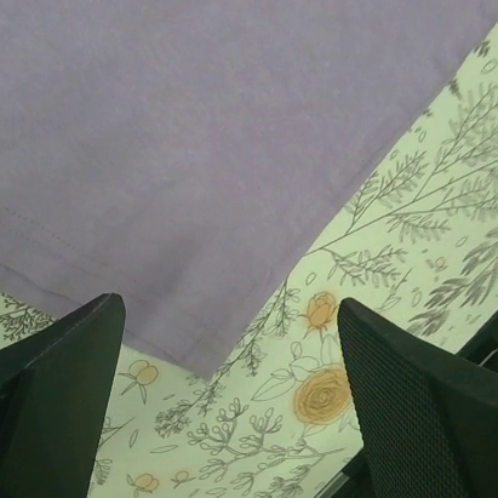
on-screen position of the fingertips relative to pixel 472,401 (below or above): above
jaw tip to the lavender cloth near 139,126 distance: 8.2 centimeters
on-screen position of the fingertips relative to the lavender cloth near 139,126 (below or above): below
